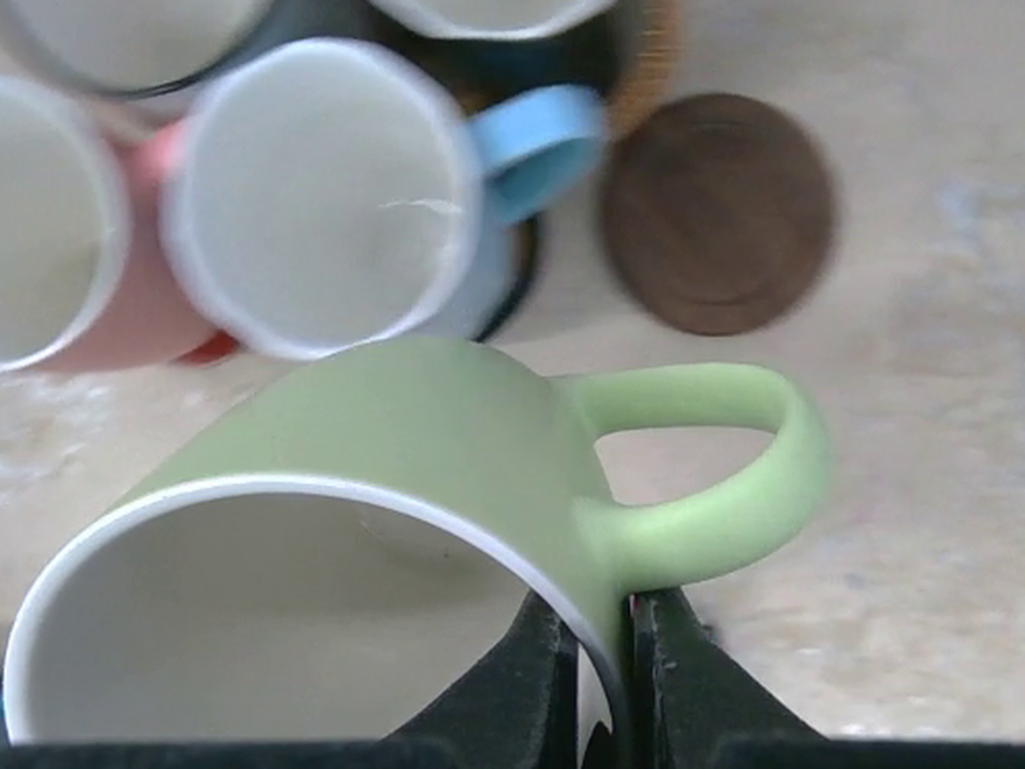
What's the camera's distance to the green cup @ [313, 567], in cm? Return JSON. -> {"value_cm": 16.4}
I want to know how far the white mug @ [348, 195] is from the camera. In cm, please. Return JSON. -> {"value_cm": 27.9}
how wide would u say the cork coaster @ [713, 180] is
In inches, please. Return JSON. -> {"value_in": 3.4}
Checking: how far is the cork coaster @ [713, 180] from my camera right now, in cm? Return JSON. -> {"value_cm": 33.9}
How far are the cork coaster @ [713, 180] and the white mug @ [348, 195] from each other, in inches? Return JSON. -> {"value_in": 5.4}
